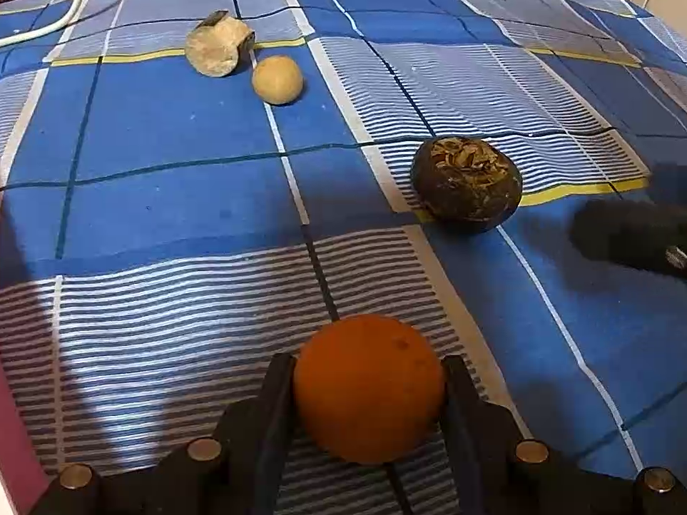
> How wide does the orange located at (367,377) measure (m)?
0.04m
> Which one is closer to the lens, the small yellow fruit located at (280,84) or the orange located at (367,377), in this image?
The orange
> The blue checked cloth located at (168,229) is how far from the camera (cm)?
15cm
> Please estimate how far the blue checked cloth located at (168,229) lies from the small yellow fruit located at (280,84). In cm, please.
9cm
